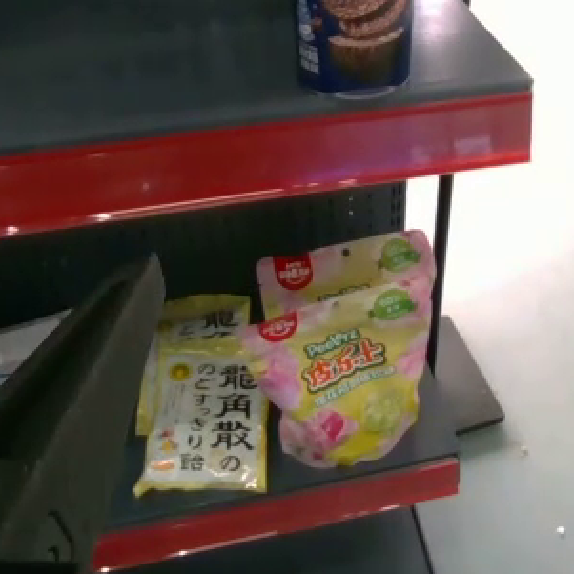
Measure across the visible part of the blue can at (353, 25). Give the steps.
Physical size ≈ 6.3 cm
Edge pixels: (296, 25), (410, 25)
Size in the image = 410 − 296 = 114 px
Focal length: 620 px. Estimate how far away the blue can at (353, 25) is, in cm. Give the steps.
Distance from the camera = focal length × physical size / size in the image = 620 × 6.3 / 114 = 34.3 cm
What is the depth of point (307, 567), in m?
1.039
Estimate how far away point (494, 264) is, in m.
1.716
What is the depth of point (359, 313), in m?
0.580
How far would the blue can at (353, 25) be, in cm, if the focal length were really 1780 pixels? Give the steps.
Distance from the camera = focal length × physical size / size in the image = 1780 × 6.3 / 114 = 98.4 cm
